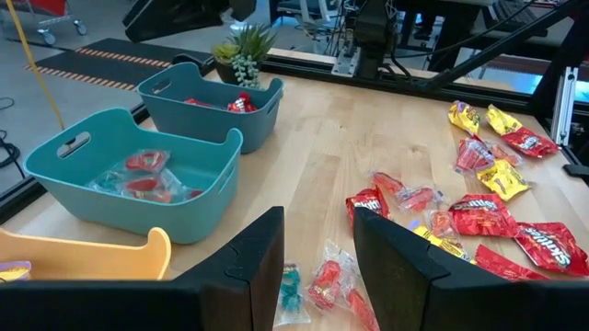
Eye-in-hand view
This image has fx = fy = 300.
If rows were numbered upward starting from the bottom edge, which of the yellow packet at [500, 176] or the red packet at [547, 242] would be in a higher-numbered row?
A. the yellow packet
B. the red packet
A
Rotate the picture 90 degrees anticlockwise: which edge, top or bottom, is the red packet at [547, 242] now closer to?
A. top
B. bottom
A
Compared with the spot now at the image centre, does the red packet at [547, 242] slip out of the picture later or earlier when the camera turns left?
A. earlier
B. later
A
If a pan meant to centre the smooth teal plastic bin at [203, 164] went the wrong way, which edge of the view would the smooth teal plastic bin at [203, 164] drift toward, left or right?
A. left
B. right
A
